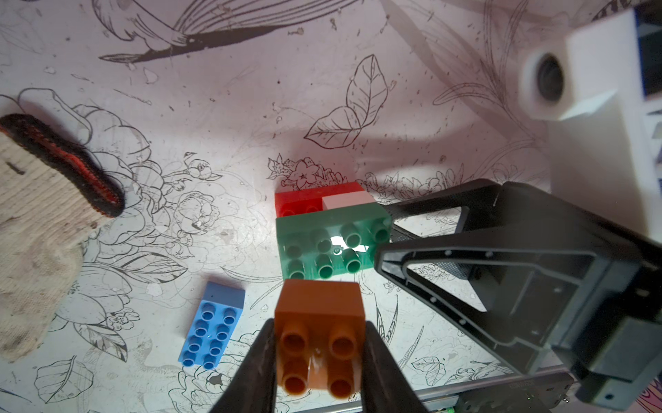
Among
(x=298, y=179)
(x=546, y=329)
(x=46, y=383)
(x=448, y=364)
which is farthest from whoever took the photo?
(x=448, y=364)

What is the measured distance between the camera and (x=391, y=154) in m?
0.177

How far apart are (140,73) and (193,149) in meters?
0.045

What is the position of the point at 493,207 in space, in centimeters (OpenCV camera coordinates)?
(11.3, 0.3, 15.0)

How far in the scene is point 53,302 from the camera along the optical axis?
0.541 feet

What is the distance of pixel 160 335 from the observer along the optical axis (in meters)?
0.199

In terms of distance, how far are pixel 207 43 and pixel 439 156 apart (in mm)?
176

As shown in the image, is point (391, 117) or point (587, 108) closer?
point (587, 108)

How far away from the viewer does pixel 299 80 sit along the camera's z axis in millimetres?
147

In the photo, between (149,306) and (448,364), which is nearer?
(149,306)

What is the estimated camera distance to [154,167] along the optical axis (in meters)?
0.150

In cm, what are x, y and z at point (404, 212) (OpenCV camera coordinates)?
(5.6, 0.6, 15.5)

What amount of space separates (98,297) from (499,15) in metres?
0.344

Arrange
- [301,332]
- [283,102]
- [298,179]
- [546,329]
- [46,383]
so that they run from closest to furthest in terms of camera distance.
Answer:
1. [301,332]
2. [546,329]
3. [283,102]
4. [298,179]
5. [46,383]

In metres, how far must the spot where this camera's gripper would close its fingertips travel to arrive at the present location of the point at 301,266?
0.036

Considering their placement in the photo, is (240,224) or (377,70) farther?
(240,224)

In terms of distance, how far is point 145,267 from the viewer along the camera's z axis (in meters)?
0.174

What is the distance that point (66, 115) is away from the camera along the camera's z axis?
131 mm

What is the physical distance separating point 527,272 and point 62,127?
0.822 feet

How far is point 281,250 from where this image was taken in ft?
0.399

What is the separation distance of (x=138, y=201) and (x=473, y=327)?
212 millimetres

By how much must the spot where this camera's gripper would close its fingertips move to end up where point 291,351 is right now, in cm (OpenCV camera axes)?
(-1.0, -0.4, -1.8)

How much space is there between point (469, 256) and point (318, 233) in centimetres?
7.2

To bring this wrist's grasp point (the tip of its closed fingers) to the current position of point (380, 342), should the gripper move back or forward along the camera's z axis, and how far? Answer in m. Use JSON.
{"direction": "back", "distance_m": 0.017}

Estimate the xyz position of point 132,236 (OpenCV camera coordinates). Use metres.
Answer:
(-0.132, 0.022, 0.164)

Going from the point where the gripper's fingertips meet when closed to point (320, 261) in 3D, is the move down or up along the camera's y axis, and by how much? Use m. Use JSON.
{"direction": "up", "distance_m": 0.021}

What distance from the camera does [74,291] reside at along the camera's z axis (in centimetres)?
17.0
